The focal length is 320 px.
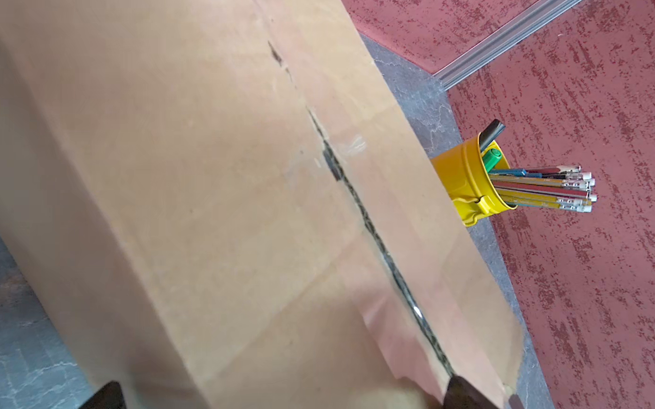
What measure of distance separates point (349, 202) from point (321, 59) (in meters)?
0.053

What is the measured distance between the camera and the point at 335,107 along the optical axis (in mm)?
115

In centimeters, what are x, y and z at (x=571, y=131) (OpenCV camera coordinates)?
(43.6, -12.2, 65.5)

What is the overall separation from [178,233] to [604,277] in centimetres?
75.0

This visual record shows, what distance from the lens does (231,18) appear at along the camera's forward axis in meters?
0.091

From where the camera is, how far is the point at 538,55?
0.695 m

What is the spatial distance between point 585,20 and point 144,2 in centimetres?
80.3

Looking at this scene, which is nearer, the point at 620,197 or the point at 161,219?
the point at 161,219

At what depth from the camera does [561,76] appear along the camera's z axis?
670mm

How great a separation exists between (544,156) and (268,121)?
0.730 meters

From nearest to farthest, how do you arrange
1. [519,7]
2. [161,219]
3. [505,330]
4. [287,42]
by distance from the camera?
[161,219] → [287,42] → [505,330] → [519,7]

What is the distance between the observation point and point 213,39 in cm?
8.4

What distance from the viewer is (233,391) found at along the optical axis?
5.9 cm

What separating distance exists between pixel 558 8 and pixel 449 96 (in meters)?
0.223

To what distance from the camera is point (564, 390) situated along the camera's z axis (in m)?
0.643

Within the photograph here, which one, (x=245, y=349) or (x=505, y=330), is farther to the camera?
(x=505, y=330)

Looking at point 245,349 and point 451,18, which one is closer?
point 245,349

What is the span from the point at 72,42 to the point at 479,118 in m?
0.811

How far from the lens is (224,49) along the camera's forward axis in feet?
0.281

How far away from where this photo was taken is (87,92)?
0.187ft

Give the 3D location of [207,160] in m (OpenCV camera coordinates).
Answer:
(-0.028, -0.009, 0.070)

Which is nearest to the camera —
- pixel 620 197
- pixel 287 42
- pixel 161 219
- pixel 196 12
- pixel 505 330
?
pixel 161 219

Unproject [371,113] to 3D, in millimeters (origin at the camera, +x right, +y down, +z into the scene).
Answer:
(17, -34, 134)
